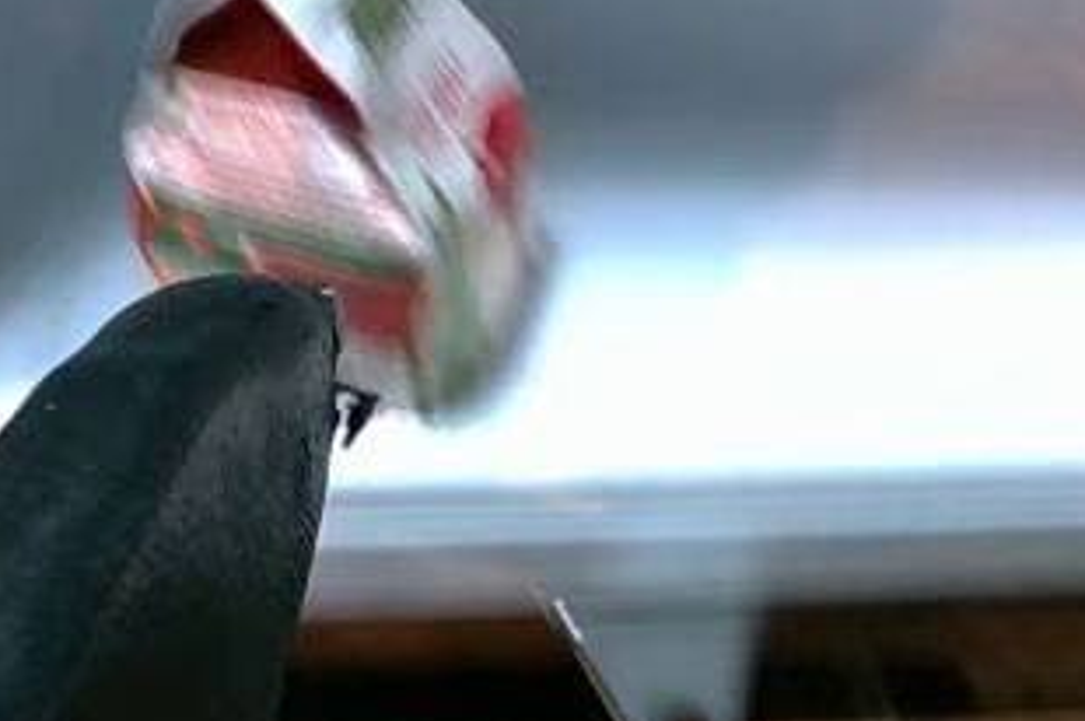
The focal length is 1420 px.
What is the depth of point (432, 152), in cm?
27.2
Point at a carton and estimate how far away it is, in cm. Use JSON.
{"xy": [334, 152], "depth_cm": 25.1}
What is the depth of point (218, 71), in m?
0.256
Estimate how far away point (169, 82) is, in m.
0.256
